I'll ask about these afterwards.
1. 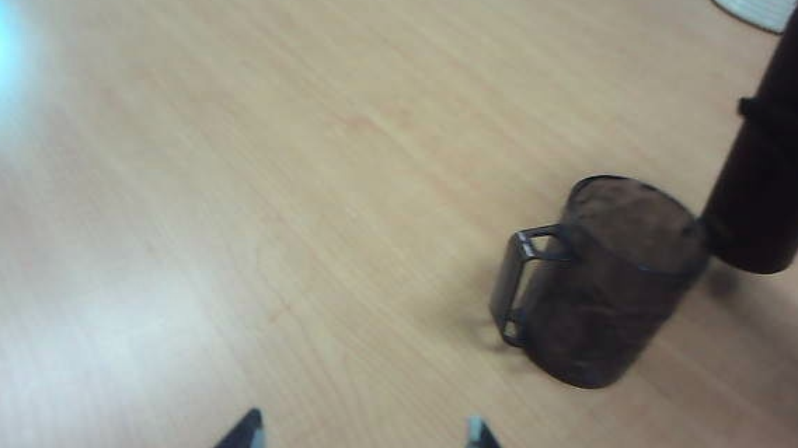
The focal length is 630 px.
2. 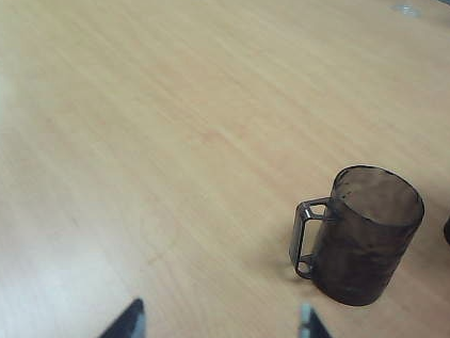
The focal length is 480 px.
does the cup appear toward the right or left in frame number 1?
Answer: Right.
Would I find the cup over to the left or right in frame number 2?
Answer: Right.
